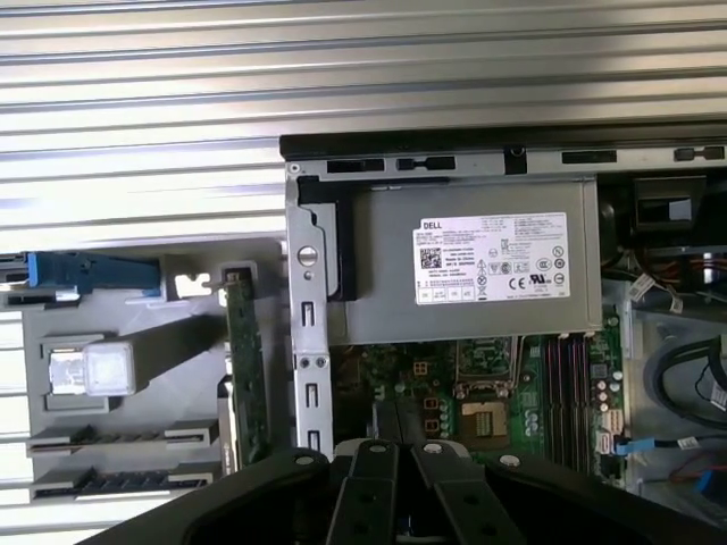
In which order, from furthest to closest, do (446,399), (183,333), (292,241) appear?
(446,399) → (183,333) → (292,241)

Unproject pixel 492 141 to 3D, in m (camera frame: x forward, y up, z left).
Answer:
(0.212, 0.064, -0.061)

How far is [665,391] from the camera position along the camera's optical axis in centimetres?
37.8

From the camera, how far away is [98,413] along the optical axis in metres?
0.373

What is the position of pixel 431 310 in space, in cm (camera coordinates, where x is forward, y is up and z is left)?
(22.3, -1.7, -3.3)

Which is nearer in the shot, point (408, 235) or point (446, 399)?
point (408, 235)

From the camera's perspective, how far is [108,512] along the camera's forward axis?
37.9cm

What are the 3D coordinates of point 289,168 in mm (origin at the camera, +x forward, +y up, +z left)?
(213, 51, 36)

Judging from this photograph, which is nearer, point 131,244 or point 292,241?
point 292,241

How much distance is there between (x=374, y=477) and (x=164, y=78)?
0.389 m

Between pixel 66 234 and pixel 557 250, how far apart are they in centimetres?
38.2

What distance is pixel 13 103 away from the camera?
1.232ft

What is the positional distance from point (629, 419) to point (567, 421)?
0.064 meters

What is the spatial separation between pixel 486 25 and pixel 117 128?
32.3cm

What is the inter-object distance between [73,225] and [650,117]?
49.6 cm

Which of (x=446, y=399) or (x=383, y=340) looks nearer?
(x=383, y=340)

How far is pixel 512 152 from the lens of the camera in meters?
0.212

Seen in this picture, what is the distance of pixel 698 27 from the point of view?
14.62 inches

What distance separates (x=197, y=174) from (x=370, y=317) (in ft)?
0.775

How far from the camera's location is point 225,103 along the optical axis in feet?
1.233

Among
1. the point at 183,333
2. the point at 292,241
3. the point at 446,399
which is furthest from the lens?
the point at 446,399

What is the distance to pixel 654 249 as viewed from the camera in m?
0.320

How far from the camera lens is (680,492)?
0.375 metres
